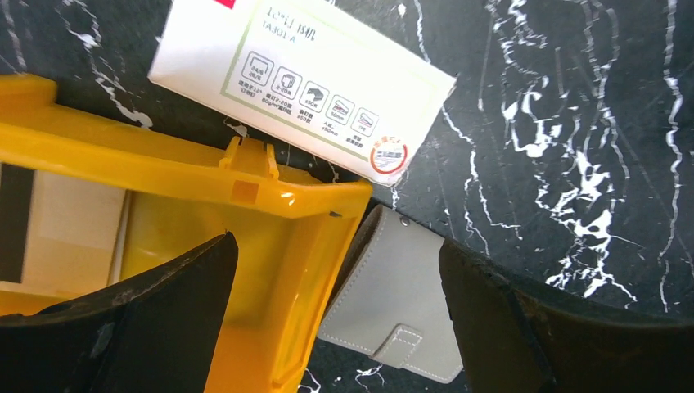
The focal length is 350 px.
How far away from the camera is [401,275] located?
7.74 inches

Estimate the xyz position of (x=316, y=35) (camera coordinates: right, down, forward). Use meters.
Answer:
(-0.010, -0.066, 0.141)

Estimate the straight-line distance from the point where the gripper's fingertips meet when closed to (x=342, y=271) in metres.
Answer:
0.044

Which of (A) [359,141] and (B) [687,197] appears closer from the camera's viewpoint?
(A) [359,141]

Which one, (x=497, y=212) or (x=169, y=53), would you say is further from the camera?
(x=497, y=212)

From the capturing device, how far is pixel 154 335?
0.085m

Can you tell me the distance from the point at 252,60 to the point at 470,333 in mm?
126

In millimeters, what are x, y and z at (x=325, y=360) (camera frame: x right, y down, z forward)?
(-10, 106, 234)

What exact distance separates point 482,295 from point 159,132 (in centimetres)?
15.4

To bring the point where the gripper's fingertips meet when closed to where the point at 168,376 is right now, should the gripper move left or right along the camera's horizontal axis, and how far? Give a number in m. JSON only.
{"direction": "left", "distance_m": 0.043}

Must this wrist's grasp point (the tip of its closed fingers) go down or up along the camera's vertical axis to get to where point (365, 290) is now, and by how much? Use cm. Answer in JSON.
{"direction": "down", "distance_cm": 3.1}

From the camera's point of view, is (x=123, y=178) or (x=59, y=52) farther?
(x=59, y=52)

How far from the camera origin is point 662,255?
0.854 ft

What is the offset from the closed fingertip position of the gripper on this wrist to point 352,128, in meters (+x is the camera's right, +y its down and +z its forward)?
(0.007, -0.049, 0.005)

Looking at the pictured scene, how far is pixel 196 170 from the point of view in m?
0.105

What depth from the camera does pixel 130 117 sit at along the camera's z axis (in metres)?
0.161

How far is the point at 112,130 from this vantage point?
5.54 inches

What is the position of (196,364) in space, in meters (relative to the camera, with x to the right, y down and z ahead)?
(-0.045, 0.052, 0.110)

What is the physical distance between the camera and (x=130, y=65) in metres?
0.154

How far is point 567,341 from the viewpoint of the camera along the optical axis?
0.065 m

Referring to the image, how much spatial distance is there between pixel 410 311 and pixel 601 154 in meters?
0.154

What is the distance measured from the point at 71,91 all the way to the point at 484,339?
19.0 cm

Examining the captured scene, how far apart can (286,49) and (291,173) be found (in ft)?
0.191

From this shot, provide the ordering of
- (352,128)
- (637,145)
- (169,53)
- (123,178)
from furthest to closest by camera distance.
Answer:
1. (637,145)
2. (352,128)
3. (169,53)
4. (123,178)

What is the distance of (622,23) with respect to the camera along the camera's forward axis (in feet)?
0.625

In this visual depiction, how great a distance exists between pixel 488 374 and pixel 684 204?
25.3 cm

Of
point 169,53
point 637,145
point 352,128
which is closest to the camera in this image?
point 169,53
